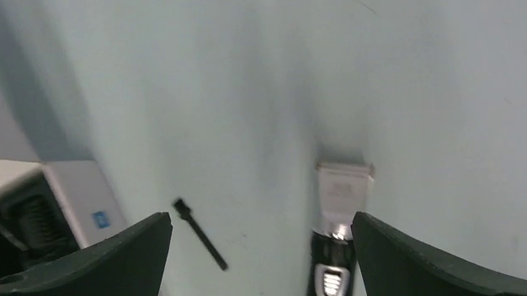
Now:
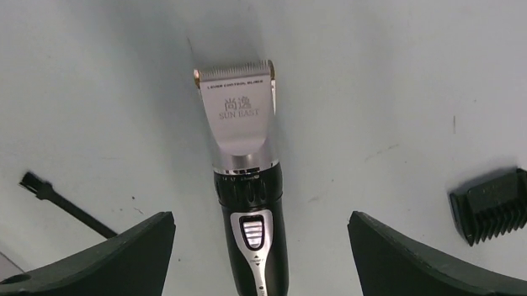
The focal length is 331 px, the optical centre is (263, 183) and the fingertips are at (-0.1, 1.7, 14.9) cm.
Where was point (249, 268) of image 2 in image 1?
out of view
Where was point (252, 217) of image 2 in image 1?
[333, 271]
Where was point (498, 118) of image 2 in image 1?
out of view
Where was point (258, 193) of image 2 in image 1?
[342, 254]
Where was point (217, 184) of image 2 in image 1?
[312, 240]
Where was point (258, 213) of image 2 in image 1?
[338, 270]
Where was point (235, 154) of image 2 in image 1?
[332, 221]
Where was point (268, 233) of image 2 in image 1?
[342, 288]
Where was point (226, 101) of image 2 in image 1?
[335, 184]
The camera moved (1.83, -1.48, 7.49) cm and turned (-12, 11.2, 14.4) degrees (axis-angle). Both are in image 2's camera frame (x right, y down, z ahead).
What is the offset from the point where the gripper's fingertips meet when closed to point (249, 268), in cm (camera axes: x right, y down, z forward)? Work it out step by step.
Match in image 1: out of view, so can't triangulate
Depth by eye ≈ 20.4 cm
Right of the camera = (x - centre x) * depth / focal length = (249 - 263) * 20.4 / 331 = -0.9 cm
Down from the camera = (y - centre y) * depth / focal length = (268 - 183) * 20.4 / 331 = 5.2 cm
Offset = (right, down, depth) - fingertips = (-0.9, 5.2, 20.4) - (-0.1, 1.7, 14.9) = (-0.8, 3.5, 5.5) cm
Would the fingertips close on that exact spot? no
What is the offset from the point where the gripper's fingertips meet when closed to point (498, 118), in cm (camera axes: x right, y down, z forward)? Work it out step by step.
Match in image 1: out of view, so can't triangulate
Depth by eye ≈ 21.5 cm
Right of the camera ≈ 15.6 cm
Down from the camera ≈ -4.3 cm
Offset = (right, down, depth) - fingertips = (15.6, -4.3, 21.5) - (-0.1, 1.7, 14.9) = (15.7, -6.0, 6.6) cm
Would the fingertips close on that exact spot? no
